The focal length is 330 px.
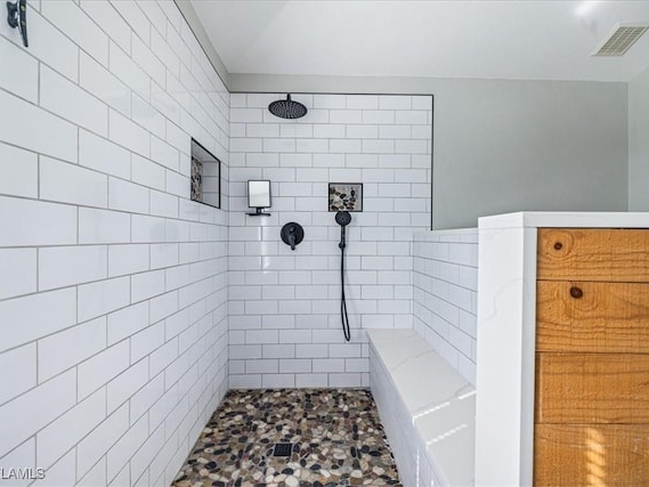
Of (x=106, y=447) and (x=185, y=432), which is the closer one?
(x=106, y=447)

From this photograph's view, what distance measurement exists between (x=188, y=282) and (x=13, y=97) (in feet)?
3.45

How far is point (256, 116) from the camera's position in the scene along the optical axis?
7.63ft

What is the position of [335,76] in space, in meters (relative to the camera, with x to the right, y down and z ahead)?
(0.08, -1.17, 2.33)

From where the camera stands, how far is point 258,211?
229 cm

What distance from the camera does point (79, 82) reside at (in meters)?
0.89

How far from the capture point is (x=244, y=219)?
2.34 meters

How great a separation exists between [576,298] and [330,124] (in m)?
1.99

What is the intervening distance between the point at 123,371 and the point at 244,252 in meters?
1.30

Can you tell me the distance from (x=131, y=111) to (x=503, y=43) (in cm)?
204

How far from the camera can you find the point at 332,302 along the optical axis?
92.7 inches

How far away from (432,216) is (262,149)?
1293 millimetres

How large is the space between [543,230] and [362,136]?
185 cm

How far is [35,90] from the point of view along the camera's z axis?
755mm

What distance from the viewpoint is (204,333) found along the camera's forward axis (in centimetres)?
187

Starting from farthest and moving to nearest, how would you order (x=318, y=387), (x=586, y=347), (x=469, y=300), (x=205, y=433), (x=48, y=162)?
(x=318, y=387) → (x=205, y=433) → (x=469, y=300) → (x=48, y=162) → (x=586, y=347)

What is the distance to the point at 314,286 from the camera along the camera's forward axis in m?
2.36

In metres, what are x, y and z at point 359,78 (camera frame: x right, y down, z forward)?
(0.25, -1.17, 2.33)

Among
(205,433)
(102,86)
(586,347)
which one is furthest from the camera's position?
(205,433)

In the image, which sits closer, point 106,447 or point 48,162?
point 48,162

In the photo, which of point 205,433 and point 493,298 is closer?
point 493,298

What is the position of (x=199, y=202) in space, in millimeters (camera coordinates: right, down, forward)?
(-668, -220, 1780)

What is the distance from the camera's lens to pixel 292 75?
7.63 feet
